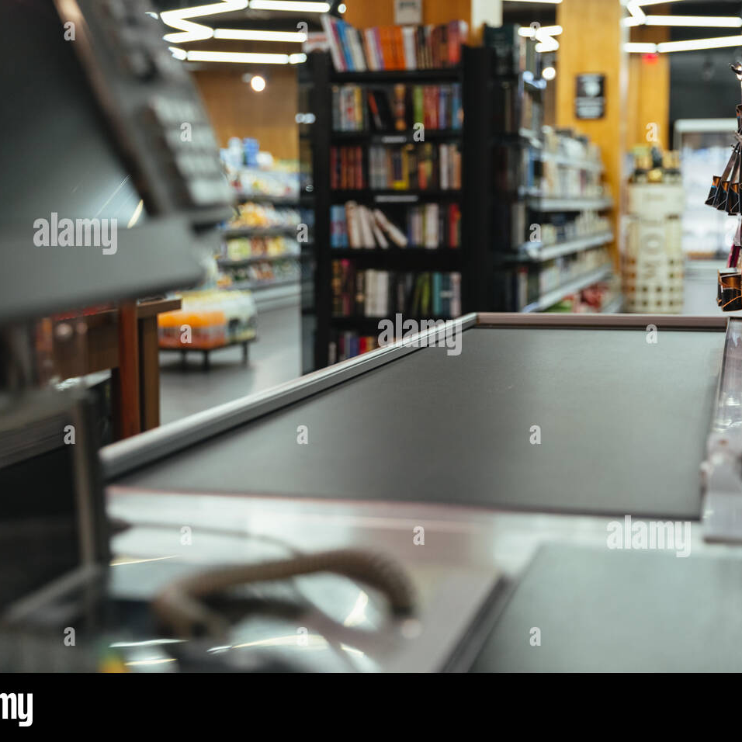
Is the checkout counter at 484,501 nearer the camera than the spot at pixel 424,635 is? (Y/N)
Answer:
N
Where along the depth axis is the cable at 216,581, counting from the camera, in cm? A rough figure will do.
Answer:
108 centimetres
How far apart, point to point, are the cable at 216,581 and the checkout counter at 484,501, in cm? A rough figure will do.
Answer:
27 centimetres
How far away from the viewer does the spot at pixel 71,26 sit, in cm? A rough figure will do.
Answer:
99 centimetres
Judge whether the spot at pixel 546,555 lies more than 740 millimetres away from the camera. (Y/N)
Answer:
Y
